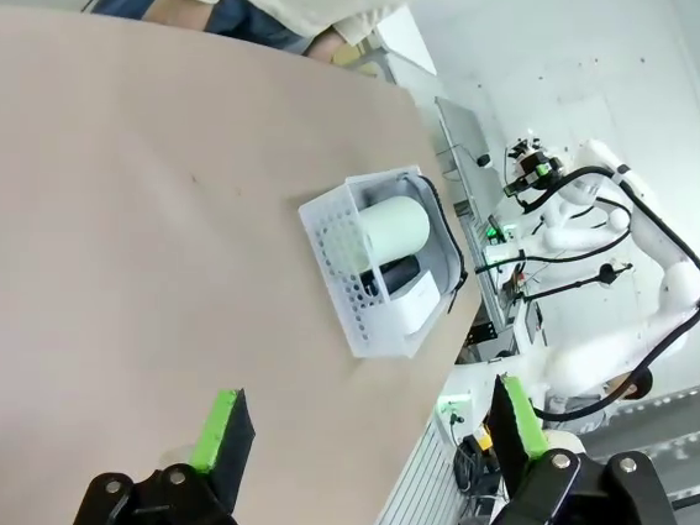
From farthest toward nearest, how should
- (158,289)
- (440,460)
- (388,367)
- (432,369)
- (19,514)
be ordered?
(440,460), (432,369), (388,367), (158,289), (19,514)

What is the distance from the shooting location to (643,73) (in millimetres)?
2582

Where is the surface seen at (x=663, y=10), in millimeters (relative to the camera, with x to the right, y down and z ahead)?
(2340, -1847, 2334)

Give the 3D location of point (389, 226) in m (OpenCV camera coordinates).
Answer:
(0.049, -0.044, 0.548)

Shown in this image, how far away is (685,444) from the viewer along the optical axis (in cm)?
316.4

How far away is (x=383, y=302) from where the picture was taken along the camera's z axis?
0.491 metres

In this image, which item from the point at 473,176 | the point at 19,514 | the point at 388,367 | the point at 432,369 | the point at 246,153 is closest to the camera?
the point at 19,514

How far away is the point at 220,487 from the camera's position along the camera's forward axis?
0.326 feet

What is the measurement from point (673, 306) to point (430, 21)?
306.7 centimetres

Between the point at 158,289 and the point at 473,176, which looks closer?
the point at 158,289

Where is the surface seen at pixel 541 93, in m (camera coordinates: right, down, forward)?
(1.437, -1.256, 2.973)

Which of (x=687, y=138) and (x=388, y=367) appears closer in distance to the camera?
(x=388, y=367)

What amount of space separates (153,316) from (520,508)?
0.291m

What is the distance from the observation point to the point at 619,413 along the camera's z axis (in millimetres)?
3866

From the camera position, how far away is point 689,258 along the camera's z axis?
0.769 meters

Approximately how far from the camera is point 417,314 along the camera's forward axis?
21.99 inches

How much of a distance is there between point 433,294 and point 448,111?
1.551 metres

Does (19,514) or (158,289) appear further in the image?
(158,289)

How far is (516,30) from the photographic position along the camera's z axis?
2.898 metres

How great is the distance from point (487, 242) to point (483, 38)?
6.025 ft

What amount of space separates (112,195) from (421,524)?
0.912 metres

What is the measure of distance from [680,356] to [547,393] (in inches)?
124.81

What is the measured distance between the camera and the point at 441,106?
1.832m
